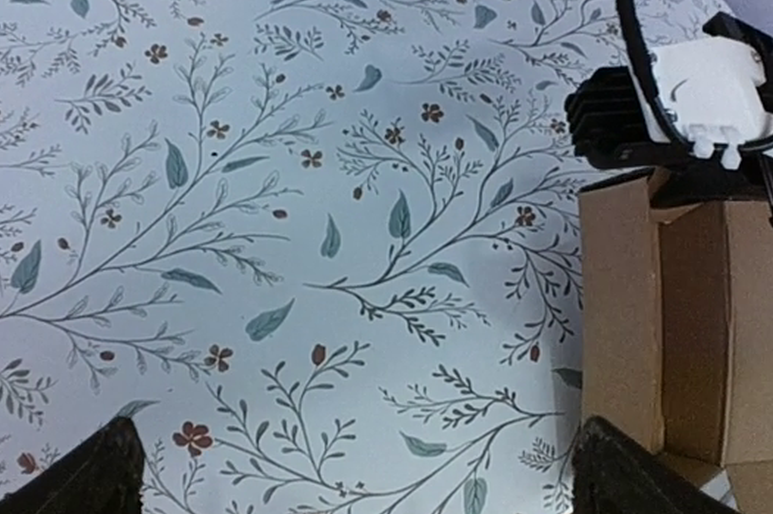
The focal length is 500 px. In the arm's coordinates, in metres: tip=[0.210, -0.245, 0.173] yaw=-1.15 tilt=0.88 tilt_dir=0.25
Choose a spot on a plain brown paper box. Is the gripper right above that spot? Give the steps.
Plain brown paper box: at (700, 273)
Going straight down, the gripper lands at: (293, 428)
Offset right in the picture ≈ 0.215 m
Offset up in the picture ≈ 0.070 m
Picture right, in the arm's axes = (cos(yaw), sin(yaw)) = (cos(-1.15), sin(-1.15)) = (0.408, -0.913)
Picture up, in the arm's axes = (-sin(yaw), cos(yaw)) = (0.913, 0.408)
Move = offset right × picture right + offset up × picture up = 0.215 × (0.408, -0.913) + 0.070 × (0.913, 0.408) = (0.152, -0.168) m
Target = tip + move = (0.210, -0.245) + (0.152, -0.168) = (0.362, -0.413) m
Distance to move = √(0.152² + (-0.168)²) = 0.227 m
Lined up (within 0.02 m)? 0.227 ≥ 0.02, so no
